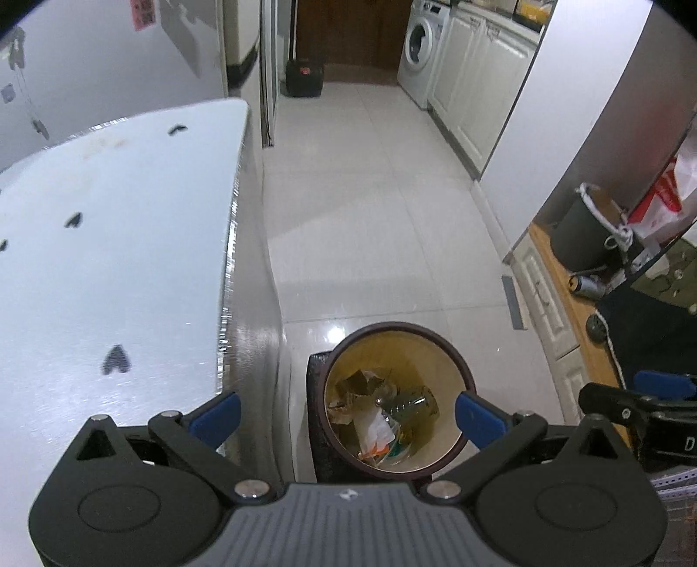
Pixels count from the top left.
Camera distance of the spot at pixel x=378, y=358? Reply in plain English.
From the lens, the spot at pixel x=378, y=358 is about 57.5 centimetres away.

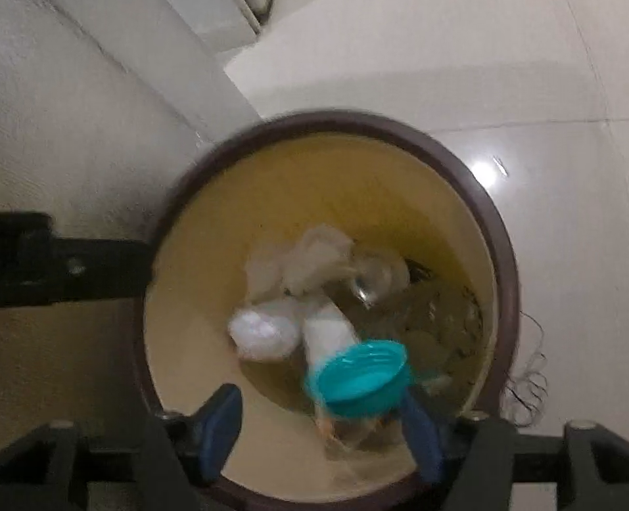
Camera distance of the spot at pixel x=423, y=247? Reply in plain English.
From the lens, the spot at pixel x=423, y=247 is about 39.5 centimetres away.

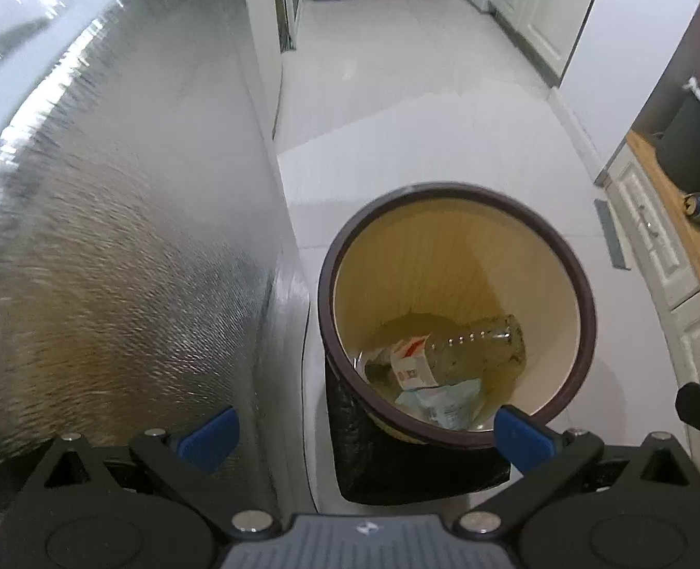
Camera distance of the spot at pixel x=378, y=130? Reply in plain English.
From the lens, the spot at pixel x=378, y=130 is about 114.9 centimetres away.

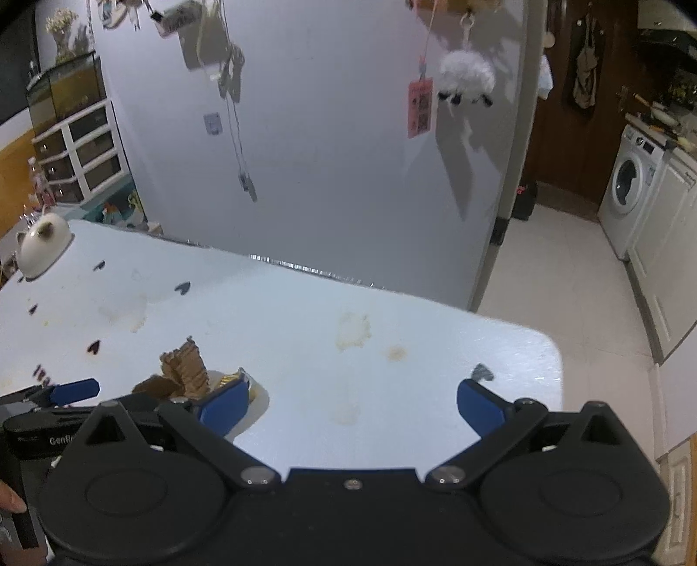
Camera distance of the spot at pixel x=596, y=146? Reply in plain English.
From the lens, the spot at pixel x=596, y=146 is about 182.2 centimetres away.

